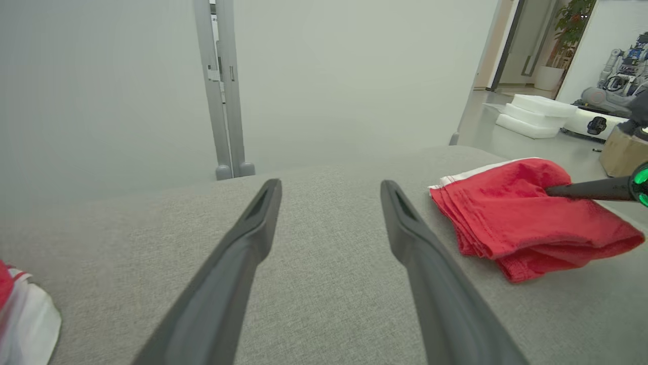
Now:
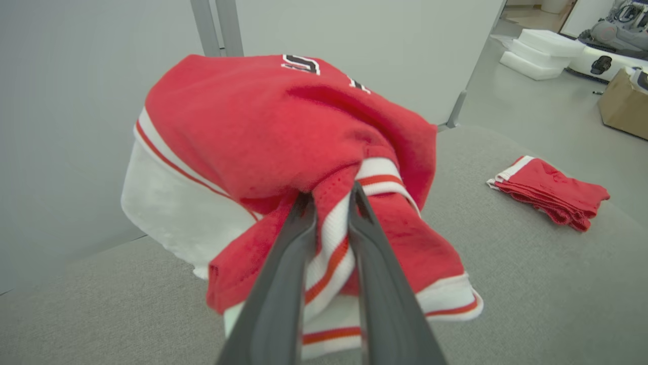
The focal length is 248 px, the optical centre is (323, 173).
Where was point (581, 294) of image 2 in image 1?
[587, 280]
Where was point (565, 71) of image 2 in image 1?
[561, 131]
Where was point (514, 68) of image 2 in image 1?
[510, 129]
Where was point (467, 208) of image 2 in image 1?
hidden
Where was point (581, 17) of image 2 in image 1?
[571, 88]
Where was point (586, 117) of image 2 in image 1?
[589, 170]
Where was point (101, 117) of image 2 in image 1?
[95, 99]
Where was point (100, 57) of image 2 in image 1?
[106, 44]
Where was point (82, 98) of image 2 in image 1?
[82, 78]
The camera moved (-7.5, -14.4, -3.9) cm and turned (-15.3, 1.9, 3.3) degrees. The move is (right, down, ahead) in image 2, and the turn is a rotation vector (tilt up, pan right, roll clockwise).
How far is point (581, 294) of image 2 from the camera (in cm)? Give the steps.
Same point in image 1: (587, 280)
Lens distortion: too large to triangulate
Depth by eye ≈ 33.2 cm
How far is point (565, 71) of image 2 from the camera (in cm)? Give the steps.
Same point in image 1: (561, 131)
Lens distortion: too large to triangulate
Depth by eye ≈ 195.6 cm
